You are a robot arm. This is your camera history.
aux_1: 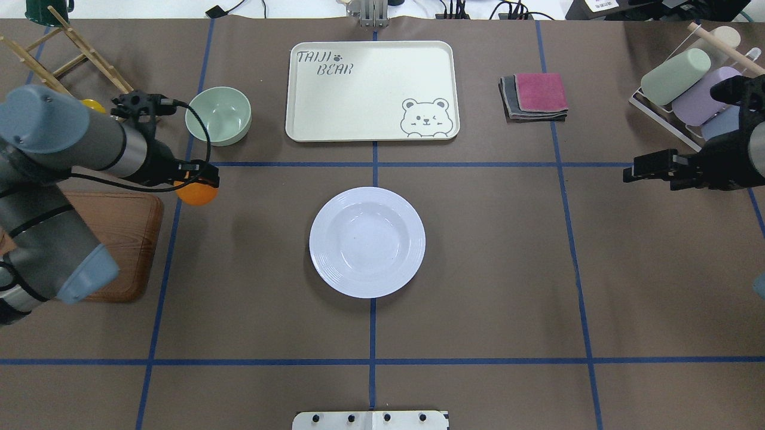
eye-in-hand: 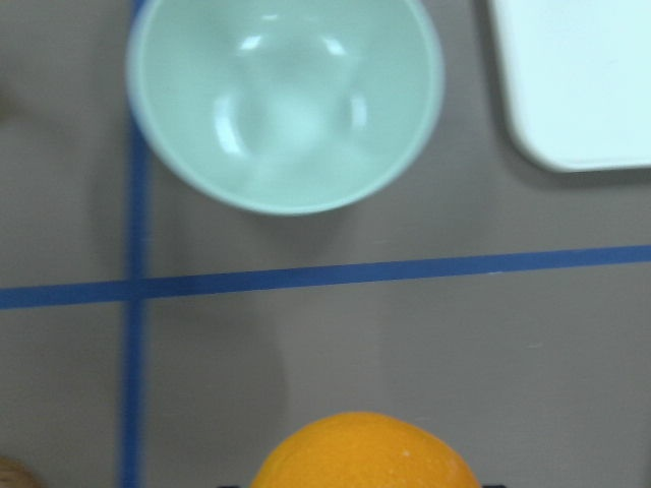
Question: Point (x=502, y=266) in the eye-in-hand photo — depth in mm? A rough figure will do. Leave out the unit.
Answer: 271

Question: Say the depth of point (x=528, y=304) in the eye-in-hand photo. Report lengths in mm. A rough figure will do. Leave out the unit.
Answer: 269

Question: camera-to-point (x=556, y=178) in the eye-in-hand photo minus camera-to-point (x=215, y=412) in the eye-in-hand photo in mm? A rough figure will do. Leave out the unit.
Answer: 51

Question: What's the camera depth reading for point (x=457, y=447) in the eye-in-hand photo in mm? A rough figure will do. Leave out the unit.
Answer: 249

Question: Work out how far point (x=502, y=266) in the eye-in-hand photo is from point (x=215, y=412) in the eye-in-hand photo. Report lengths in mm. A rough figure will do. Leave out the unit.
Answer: 175

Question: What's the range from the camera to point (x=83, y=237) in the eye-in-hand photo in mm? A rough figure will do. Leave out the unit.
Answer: 239

